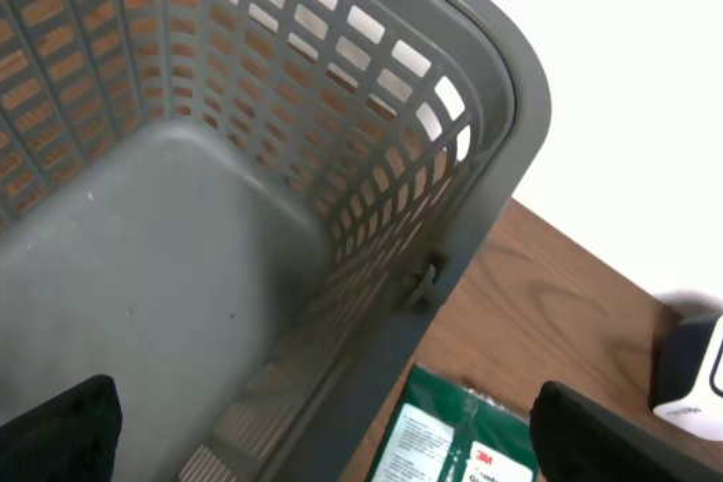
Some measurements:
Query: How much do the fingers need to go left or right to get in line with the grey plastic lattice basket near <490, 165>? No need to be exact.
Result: 7 centimeters to the right, approximately.
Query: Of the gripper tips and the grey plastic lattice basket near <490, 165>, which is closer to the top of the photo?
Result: The grey plastic lattice basket near <490, 165> is closer to the top edge than the gripper tips.
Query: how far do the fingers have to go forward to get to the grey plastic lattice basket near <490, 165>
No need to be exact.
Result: Estimated 13 centimeters.
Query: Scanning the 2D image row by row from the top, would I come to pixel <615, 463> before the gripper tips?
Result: No.
